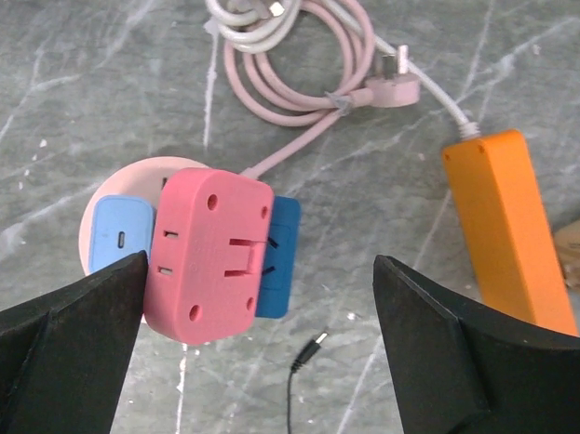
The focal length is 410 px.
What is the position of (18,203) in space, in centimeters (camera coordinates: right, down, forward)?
(-17.0, -0.8, 24.5)

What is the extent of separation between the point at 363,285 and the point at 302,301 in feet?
0.16

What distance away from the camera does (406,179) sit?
307 mm

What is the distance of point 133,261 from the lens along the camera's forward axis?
0.14 m

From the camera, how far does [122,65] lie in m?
0.26

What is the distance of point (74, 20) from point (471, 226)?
30.9cm

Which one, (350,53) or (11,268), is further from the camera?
(350,53)

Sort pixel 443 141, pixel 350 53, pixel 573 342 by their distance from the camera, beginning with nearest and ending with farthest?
pixel 573 342 < pixel 350 53 < pixel 443 141

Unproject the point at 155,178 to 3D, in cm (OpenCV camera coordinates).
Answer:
(-8.1, -2.3, 24.0)

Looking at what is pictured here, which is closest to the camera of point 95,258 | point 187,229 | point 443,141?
point 187,229

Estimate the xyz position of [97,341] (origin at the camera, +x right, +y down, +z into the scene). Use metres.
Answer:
(-0.052, 0.034, 0.107)

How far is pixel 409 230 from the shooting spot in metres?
0.31

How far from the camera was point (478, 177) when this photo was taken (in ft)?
0.92

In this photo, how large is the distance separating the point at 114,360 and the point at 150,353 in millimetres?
158

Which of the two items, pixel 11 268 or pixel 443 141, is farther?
pixel 443 141

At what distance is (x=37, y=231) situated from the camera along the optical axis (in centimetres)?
24.7

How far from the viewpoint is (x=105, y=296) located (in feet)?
0.37

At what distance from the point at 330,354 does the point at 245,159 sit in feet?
0.50

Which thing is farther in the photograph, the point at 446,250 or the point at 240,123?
the point at 446,250

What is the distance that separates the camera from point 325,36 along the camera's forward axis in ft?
0.96

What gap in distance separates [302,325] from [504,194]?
0.531ft

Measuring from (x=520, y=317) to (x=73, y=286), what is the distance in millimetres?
289

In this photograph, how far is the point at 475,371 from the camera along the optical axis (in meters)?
0.07
